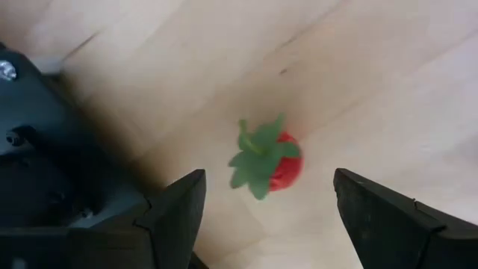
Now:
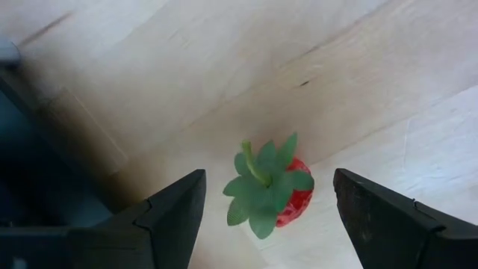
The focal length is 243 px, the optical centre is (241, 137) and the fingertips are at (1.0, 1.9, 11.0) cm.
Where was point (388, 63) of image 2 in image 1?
[352, 48]
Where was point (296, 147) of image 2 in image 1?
[284, 124]
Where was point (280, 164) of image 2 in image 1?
[272, 138]
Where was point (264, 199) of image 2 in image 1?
[259, 167]
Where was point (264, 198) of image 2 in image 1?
[260, 166]
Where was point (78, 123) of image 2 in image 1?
[106, 119]
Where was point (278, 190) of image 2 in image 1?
[271, 158]
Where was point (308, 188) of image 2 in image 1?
[296, 155]
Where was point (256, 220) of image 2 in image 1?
[254, 184]
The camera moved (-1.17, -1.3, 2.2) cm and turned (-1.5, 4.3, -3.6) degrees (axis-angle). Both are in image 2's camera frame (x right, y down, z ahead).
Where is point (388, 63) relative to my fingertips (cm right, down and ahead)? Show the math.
Same point in image 1: (352, 48)
Lens distortion: small
Corrected for the turn = (352, 48) rotated by (1.5, -4.3, 3.6) degrees = (337, 50)
Shift in x = 337 - 388 = -51 px
Pixels from centre = 337 - 241 = 96 px
Depth = (focal length · move right - pixels from centre · move ahead) / shift = (243 · (-1.17) - 96 · 2.2) / (-51) = (-284.31 - 211.2) / (-51) = -495.51 / (-51) = 9.7 cm
Right of the camera = (x - centre x) · depth / focal length = (388 - 241) · 9.7 / 243 = 5.9 cm
Down from the camera = (y - centre y) · depth / focal length = (63 - 137) · 9.7 / 243 = -3.0 cm
From the fingertips = (right, down, depth) - fingertips = (5.9, -3.0, 9.7) - (1.0, 1.9, 11.0) = (4.9, -4.9, -1.3) cm
Between the fingers? no
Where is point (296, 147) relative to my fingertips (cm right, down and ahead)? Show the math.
Same point in image 1: (284, 124)
Lens distortion: small
Corrected for the turn = (284, 124) rotated by (1.5, -4.3, 3.6) degrees = (266, 120)
Shift in x = 266 - 296 = -30 px
Pixels from centre = 266 - 241 = 25 px
Depth = (focal length · move right - pixels from centre · move ahead) / shift = (243 · (-1.17) - 25 · 2.2) / (-30) = (-284.31 - 55) / (-30) = -339.31 / (-30) = 11.3 cm
Right of the camera = (x - centre x) · depth / focal length = (296 - 241) · 11.3 / 243 = 2.6 cm
Down from the camera = (y - centre y) · depth / focal length = (147 - 137) · 11.3 / 243 = 0.5 cm
From the fingertips = (right, down, depth) - fingertips = (2.6, 0.5, 11.3) - (1.0, 1.9, 11.0) = (1.6, -1.4, 0.3) cm
Between the fingers? maybe
